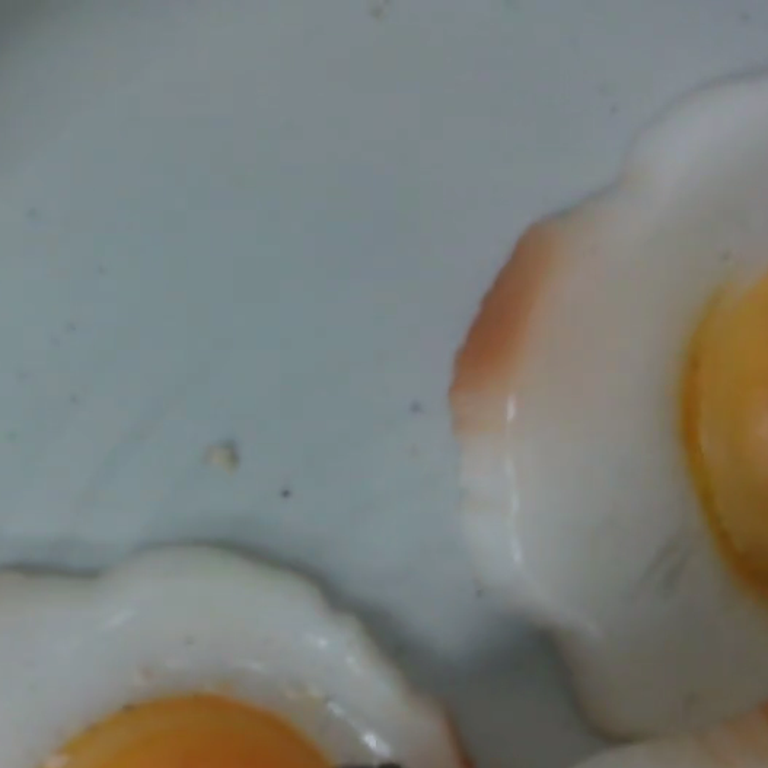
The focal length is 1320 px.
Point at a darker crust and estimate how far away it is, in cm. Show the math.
Location: (496, 332)
Edge pixels: (456, 432), (546, 220)
Size in pixels = sqrt((546 - 456)^2 + (432 - 220)^2) = 230 px
Physical size ≈ 2.1 cm
Distance from the camera = focal length * physical size / size in pixels = 1320 * 2.1 / 230 = 12.1 cm
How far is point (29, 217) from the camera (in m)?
0.12
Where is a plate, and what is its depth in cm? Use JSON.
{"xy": [69, 242], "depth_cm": 12.3}
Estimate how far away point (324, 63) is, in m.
0.12
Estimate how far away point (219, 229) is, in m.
0.12
